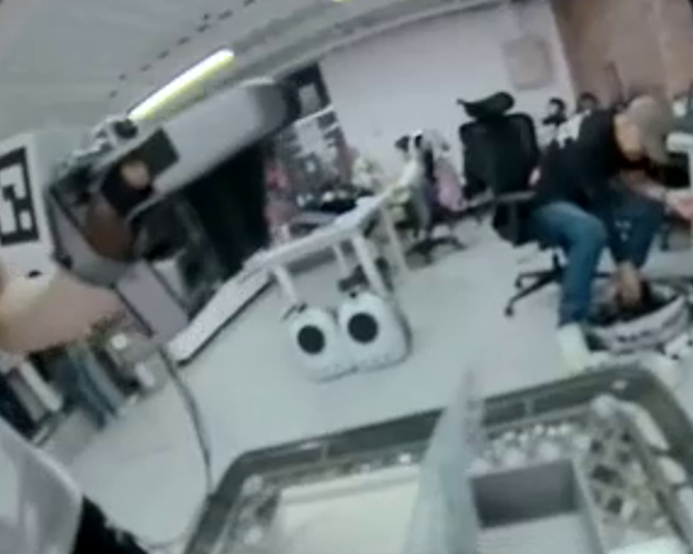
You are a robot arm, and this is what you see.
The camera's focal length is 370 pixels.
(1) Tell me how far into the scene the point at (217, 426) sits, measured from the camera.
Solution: 2313 millimeters
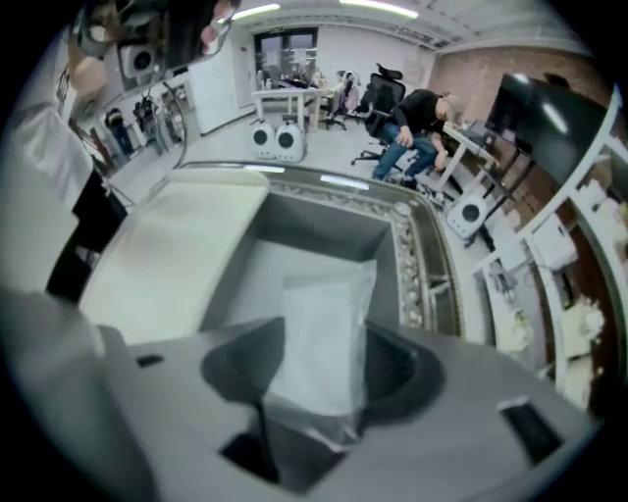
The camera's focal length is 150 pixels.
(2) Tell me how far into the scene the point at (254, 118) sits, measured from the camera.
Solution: 3015 millimeters
